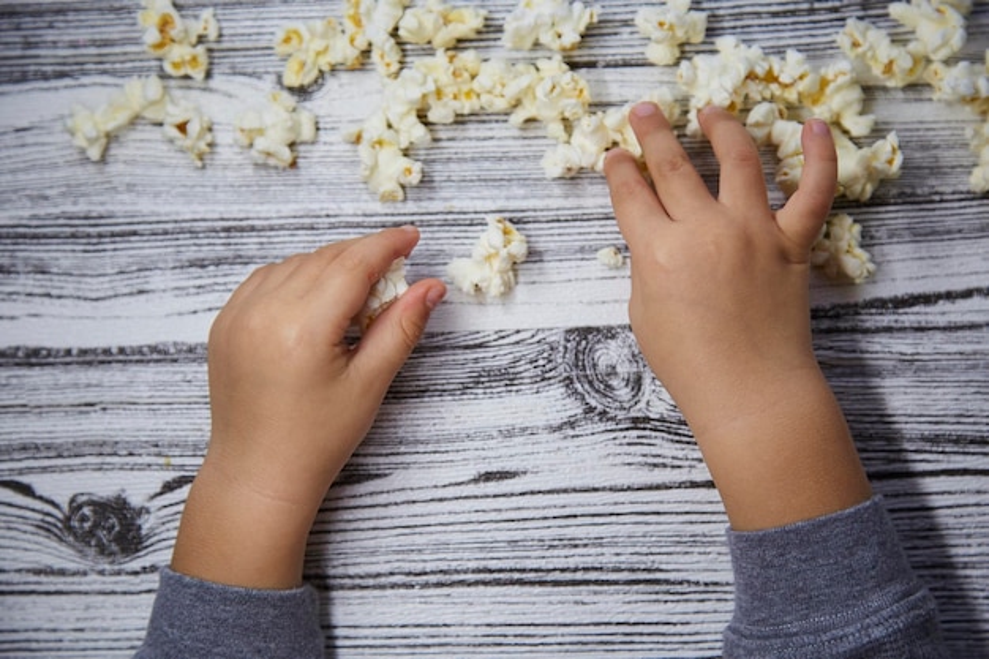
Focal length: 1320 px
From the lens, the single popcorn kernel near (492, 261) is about 18.5 inches away.
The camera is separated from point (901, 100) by 19.3 inches.
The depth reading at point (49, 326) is 19.1 inches.
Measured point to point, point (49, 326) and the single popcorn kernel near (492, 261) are 6.5 inches apart.
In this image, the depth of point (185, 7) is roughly 19.4 inches.
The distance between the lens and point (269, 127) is 18.9 inches.
